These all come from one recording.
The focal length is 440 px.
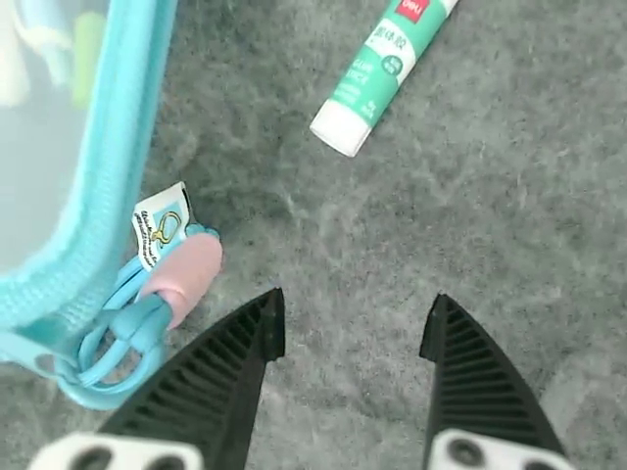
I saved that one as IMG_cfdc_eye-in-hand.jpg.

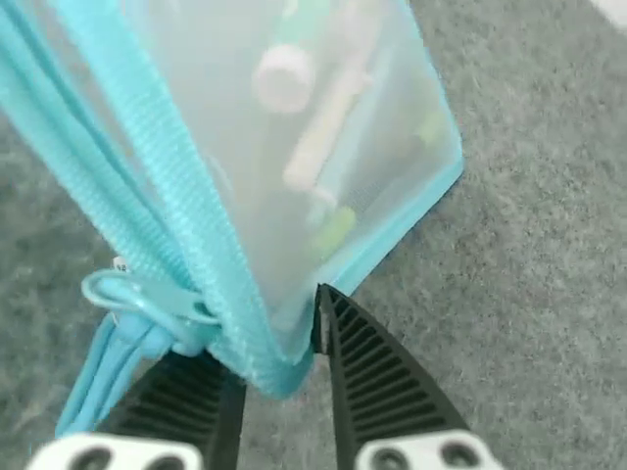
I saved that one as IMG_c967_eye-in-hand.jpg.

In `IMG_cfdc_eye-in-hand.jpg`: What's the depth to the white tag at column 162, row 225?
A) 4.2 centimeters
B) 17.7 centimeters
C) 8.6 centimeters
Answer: B
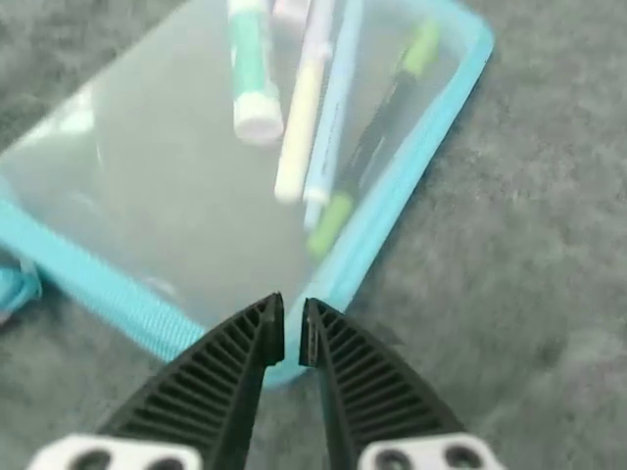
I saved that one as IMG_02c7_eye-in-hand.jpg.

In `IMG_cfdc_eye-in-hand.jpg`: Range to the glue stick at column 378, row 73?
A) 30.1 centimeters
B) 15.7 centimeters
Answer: B
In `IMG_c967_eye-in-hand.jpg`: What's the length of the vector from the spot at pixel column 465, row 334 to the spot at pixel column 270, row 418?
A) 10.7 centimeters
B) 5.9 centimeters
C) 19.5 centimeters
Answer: A
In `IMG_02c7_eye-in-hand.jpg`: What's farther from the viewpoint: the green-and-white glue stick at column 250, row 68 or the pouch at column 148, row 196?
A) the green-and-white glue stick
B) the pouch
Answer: A
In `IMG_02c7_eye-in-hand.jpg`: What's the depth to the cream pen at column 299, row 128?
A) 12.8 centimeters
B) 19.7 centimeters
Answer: B
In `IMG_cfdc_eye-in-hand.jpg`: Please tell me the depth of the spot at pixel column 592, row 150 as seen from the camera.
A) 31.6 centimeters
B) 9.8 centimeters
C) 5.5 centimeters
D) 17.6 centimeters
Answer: D
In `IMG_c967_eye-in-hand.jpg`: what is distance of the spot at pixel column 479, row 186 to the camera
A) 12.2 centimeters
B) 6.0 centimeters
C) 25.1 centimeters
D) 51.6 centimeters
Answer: C
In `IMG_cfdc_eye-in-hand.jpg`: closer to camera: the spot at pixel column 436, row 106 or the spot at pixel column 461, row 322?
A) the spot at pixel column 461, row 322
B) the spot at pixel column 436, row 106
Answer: A
